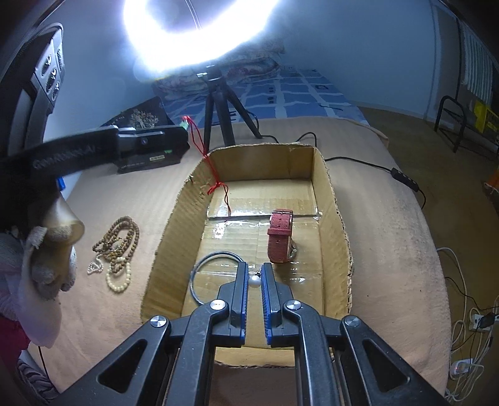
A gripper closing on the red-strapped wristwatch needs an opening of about 0.021 m.
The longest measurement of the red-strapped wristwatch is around 0.052 m.
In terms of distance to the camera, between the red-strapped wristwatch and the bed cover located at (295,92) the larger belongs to the bed cover.
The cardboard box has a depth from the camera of 0.304 m.
